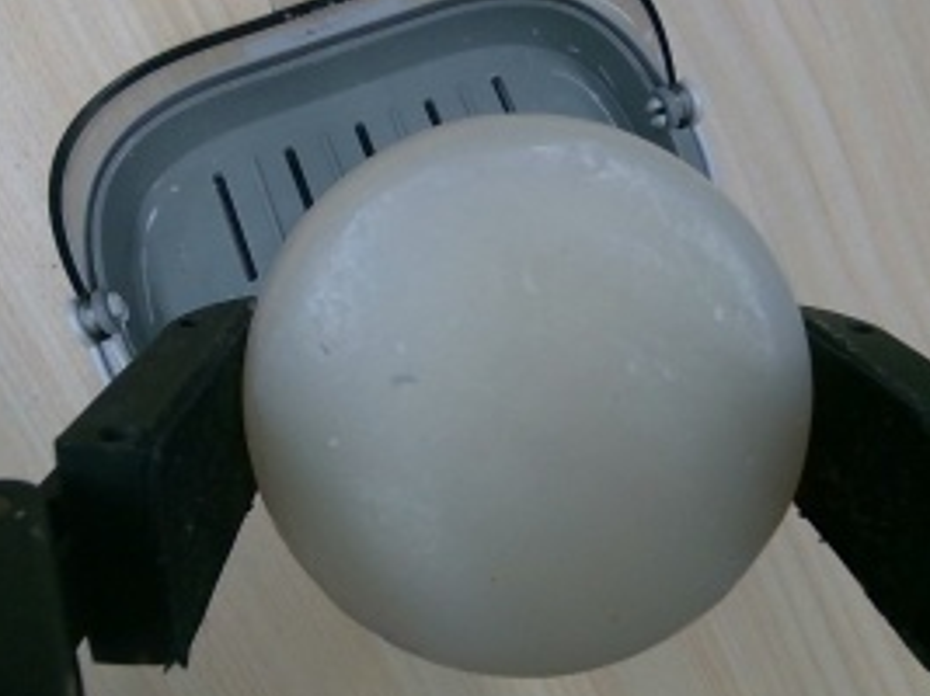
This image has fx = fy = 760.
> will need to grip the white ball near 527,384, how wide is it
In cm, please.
That'd be about 6.0 cm.
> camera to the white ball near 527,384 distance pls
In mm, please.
I'd estimate 77 mm.
